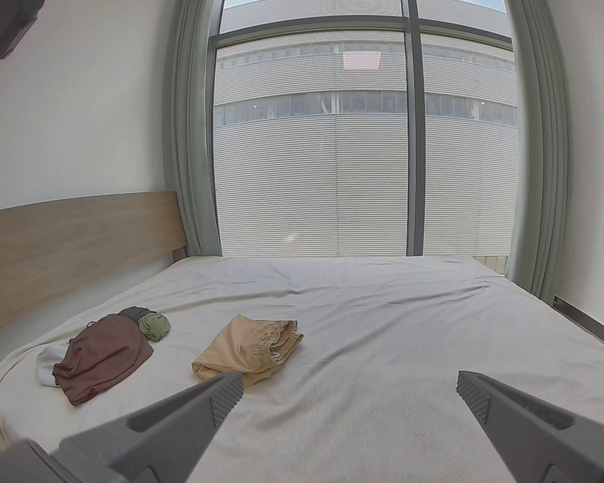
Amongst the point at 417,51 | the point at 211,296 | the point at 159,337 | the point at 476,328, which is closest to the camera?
the point at 476,328

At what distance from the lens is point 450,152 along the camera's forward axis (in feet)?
4.135

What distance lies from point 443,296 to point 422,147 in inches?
37.39

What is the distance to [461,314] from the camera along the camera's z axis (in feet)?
2.099

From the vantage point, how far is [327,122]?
1.479 metres

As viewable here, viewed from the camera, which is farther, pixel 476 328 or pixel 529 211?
pixel 529 211

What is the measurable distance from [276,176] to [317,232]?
0.475 metres

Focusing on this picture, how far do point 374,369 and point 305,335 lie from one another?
0.771 feet

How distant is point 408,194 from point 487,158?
60.4 cm

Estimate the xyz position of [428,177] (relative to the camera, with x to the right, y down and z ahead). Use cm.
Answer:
(78.4, -42.0, 132.3)

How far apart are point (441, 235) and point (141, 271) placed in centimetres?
190.0

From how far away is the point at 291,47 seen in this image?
141.4cm

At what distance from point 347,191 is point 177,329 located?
1.249 metres

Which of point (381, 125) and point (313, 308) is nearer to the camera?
point (313, 308)

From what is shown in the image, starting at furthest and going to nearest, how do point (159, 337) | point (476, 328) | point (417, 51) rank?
1. point (417, 51)
2. point (159, 337)
3. point (476, 328)

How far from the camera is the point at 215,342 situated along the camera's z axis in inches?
23.85

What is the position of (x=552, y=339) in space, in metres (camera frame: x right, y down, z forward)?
(0.702, 0.277, 0.395)

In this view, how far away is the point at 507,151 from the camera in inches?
45.27

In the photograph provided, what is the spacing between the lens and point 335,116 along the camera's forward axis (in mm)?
1461

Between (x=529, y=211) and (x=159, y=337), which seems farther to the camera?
(x=529, y=211)

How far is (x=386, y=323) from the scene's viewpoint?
661 millimetres

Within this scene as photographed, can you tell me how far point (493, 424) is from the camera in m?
0.051

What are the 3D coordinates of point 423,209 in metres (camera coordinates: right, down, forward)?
(0.753, -0.212, 1.346)
